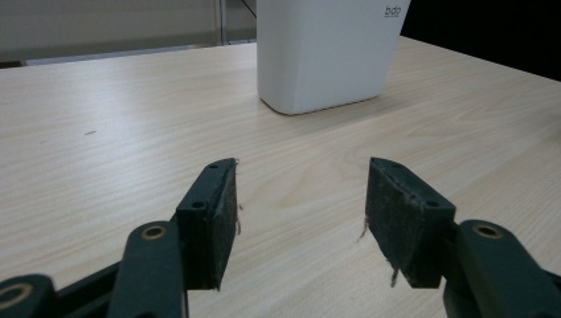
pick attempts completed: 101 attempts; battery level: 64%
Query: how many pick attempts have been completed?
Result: 101 pick attempts have been completed.
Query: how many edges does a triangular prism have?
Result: nine edges
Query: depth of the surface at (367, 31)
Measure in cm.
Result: 26.5
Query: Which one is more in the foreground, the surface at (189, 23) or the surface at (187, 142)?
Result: surface at (187, 142)
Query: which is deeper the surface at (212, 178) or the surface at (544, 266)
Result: surface at (544, 266)
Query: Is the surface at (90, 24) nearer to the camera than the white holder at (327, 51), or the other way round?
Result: white holder at (327, 51)
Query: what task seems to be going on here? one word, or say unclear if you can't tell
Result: unclear
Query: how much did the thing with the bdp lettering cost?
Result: i can't tell its price from a photo.
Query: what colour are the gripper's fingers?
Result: the gripper's fingers are black.
